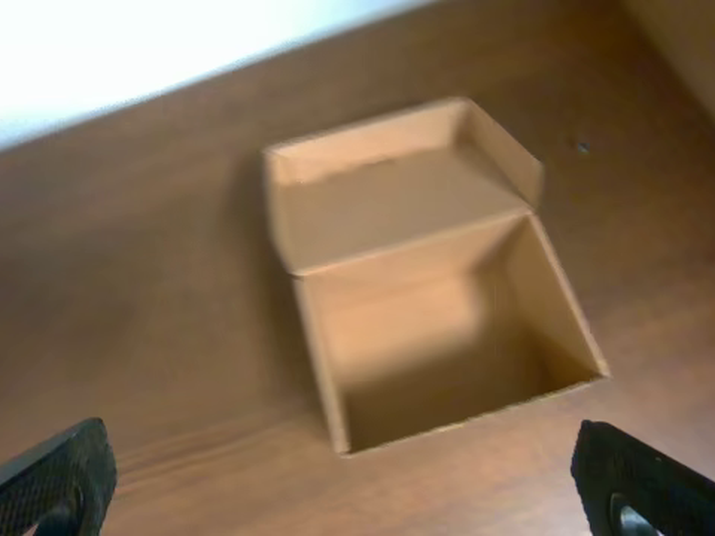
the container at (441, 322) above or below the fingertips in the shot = Above
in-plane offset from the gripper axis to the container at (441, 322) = Right by 8.5 cm and down by 16.1 cm
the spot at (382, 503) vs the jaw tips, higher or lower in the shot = Lower
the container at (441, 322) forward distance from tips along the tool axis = 31.4 cm
